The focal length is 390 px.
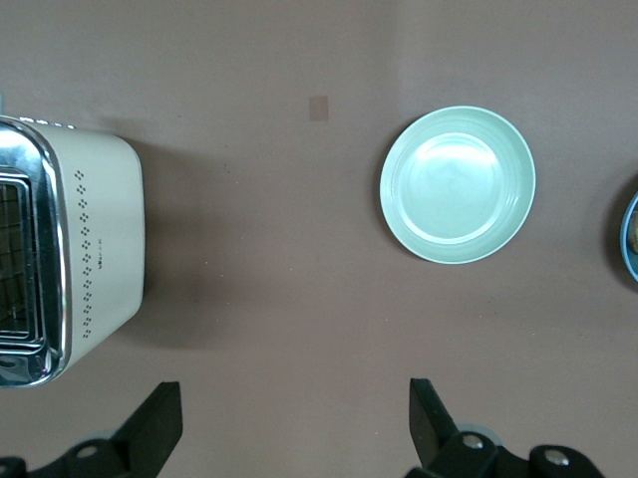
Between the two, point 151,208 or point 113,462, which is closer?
point 113,462

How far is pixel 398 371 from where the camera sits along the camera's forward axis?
1.831ft

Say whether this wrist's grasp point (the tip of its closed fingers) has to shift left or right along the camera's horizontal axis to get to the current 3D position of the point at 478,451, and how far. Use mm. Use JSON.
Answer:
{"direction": "right", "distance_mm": 51}

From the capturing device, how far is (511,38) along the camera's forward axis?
475 millimetres

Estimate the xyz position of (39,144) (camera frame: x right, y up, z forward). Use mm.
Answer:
(-235, 82, 317)

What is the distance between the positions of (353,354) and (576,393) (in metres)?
0.341

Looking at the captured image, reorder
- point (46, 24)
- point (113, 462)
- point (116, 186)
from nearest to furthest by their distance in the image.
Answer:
point (113, 462) → point (116, 186) → point (46, 24)

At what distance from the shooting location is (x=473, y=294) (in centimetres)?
53.7

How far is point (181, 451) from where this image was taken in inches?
22.76

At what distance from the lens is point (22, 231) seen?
32.9 cm

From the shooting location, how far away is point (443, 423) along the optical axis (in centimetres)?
11.5

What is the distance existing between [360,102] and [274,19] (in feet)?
0.470

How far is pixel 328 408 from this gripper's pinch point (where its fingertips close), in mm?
443

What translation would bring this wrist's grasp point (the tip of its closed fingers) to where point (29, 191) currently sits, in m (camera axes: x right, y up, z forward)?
(-0.236, 0.106, 0.158)

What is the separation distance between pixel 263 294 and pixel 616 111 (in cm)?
52.0

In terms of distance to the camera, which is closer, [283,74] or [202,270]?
[283,74]

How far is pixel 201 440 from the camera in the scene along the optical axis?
575 millimetres

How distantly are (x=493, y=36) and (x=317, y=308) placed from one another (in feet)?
1.362

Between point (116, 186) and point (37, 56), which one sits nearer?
point (116, 186)

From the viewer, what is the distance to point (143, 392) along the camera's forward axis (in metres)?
0.558

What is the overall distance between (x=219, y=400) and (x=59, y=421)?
24.1 centimetres

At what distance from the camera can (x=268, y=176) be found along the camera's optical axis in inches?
19.77

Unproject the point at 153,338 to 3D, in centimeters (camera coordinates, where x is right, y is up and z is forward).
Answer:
(-23.9, -13.4, 54.2)

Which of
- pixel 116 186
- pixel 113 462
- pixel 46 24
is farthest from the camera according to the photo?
pixel 46 24

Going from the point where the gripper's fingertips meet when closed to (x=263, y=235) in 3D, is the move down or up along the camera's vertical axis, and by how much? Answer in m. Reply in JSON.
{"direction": "up", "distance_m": 0.073}

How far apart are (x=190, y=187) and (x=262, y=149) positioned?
10.6cm

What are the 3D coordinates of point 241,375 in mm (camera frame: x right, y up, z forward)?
(-116, -192, 556)
